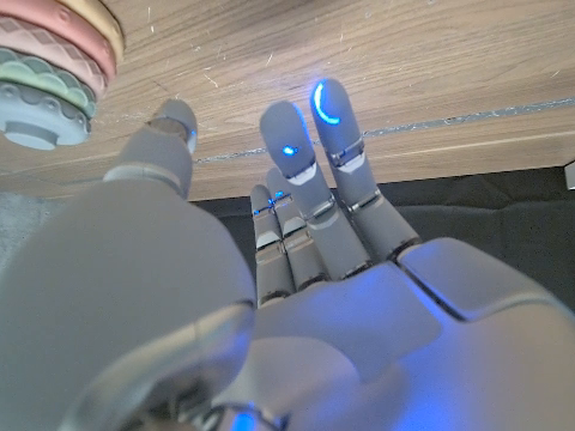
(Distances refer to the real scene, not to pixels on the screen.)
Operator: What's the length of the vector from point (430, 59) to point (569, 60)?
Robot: 12.9 cm
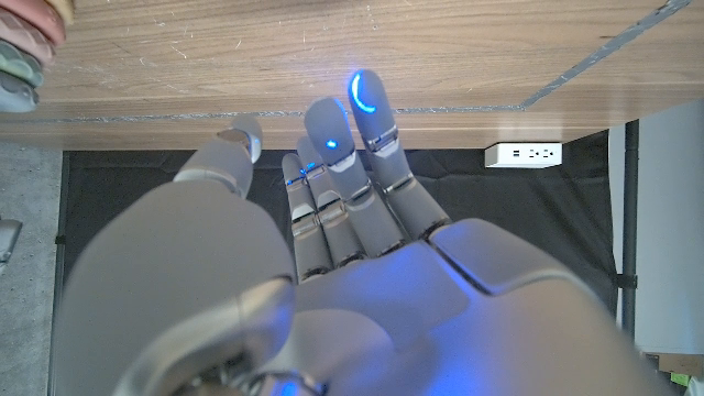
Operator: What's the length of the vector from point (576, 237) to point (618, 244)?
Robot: 6.7 cm
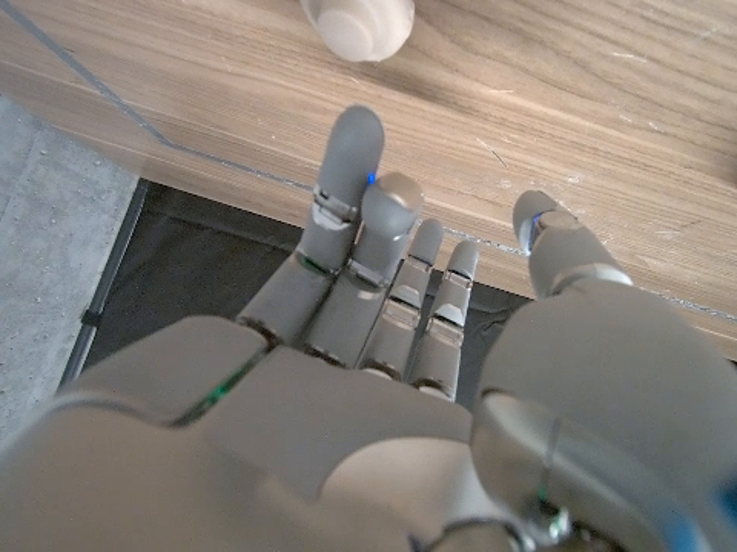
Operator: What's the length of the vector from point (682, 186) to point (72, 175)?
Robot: 80.9 cm
